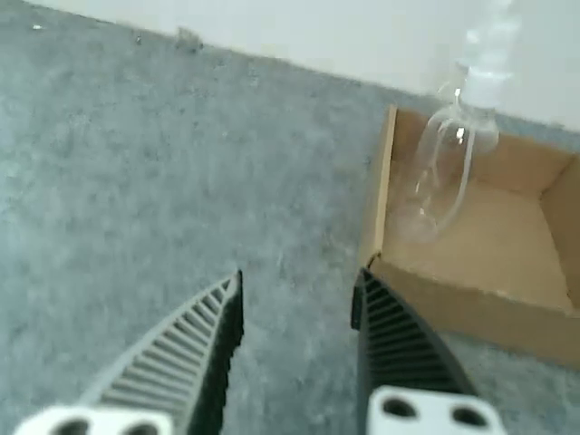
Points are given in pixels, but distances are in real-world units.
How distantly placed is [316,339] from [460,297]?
83mm

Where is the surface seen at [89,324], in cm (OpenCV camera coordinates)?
(-11.1, 5.9, 22.9)

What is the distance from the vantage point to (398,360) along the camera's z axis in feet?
0.296

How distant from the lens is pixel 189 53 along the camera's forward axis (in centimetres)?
48.1

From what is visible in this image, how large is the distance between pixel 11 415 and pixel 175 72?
36.3 cm

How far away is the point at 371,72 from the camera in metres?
0.460

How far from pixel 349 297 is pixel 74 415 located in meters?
0.210

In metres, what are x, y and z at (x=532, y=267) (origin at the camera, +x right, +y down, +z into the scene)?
(0.181, 0.036, 0.304)

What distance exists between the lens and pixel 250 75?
18.27 inches

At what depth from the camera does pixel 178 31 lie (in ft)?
1.554

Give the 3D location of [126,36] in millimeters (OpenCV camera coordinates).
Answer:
(-195, -220, 494)

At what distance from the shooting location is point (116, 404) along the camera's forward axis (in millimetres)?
75

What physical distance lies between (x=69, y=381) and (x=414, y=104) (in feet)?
1.375

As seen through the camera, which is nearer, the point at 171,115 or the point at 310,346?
the point at 310,346

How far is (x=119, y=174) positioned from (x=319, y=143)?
17.8 centimetres

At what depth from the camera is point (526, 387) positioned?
0.235 metres

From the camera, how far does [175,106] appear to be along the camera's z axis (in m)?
0.400

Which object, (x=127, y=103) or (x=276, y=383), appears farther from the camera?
(x=127, y=103)

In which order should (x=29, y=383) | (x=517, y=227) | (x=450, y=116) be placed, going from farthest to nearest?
(x=517, y=227), (x=450, y=116), (x=29, y=383)

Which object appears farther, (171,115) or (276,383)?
(171,115)

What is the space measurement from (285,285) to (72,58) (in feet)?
1.201

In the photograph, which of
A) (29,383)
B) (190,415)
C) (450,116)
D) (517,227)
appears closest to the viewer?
(190,415)

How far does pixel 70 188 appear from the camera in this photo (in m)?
0.304
